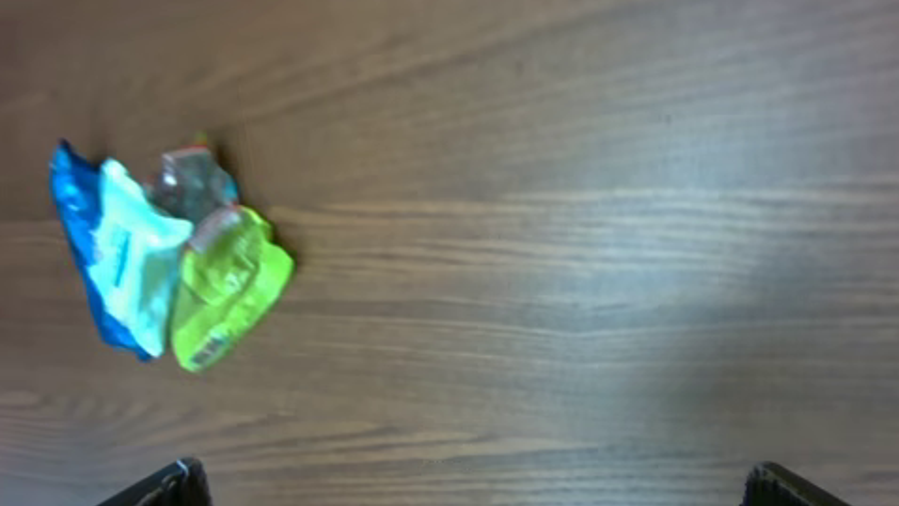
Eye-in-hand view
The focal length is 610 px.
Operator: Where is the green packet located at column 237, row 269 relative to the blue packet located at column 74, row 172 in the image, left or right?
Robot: right
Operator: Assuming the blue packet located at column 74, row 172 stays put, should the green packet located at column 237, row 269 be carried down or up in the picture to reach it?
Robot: up
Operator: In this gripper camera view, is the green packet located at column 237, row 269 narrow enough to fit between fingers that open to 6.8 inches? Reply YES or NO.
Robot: YES
